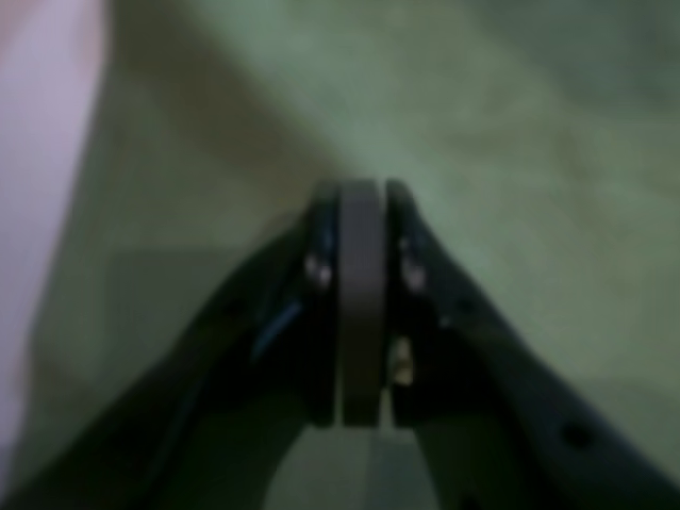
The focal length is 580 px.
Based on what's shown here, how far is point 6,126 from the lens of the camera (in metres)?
0.189

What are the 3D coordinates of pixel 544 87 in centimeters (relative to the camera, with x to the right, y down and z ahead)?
(5.5, -4.5, 15.2)

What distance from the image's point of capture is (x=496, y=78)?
6.10 inches

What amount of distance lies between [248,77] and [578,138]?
93 millimetres

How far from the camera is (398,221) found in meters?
0.105

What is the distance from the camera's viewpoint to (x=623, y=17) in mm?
147

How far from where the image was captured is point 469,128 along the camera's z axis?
156mm

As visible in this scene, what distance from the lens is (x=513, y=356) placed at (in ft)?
0.243

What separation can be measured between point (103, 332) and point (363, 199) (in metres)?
0.111

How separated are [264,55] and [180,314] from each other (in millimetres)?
80

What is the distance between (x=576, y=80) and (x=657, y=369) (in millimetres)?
78

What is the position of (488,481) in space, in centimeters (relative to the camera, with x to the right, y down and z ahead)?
(1.9, 2.8, 7.3)

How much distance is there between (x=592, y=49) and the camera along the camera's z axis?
149mm

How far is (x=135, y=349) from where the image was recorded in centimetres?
17.8

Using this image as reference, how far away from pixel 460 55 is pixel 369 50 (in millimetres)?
25

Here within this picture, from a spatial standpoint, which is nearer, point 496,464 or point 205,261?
point 496,464

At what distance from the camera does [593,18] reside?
14.9 cm

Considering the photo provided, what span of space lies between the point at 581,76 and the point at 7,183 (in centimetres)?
17.7

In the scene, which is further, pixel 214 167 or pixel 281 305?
pixel 214 167

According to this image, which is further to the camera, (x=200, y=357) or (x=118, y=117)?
(x=118, y=117)

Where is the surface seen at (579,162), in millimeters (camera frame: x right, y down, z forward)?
(63, -25, 151)
